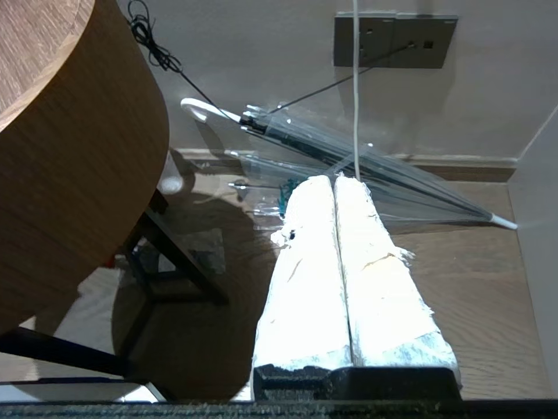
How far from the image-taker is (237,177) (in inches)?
36.49

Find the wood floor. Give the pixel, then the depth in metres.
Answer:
(473, 303), 0.733 metres

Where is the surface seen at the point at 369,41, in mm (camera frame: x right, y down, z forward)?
(141, -260, 570)

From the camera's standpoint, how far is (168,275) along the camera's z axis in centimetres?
79.7

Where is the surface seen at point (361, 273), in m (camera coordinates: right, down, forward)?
(0.019, 0.014, 0.084)

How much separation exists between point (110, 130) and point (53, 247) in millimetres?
100

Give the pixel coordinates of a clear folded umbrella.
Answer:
[389, 171]

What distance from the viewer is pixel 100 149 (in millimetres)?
297

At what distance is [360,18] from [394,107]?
0.678 ft

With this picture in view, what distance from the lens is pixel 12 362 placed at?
0.762m

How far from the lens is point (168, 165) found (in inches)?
35.93

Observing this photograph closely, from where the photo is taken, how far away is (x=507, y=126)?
0.705 meters

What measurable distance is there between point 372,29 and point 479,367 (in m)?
0.634

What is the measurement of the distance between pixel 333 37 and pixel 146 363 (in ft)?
2.269

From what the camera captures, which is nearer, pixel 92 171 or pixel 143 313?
pixel 92 171

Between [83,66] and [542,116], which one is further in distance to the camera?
[542,116]

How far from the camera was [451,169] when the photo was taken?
830 millimetres

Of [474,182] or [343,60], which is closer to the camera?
[343,60]

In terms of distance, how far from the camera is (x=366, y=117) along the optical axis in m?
0.731
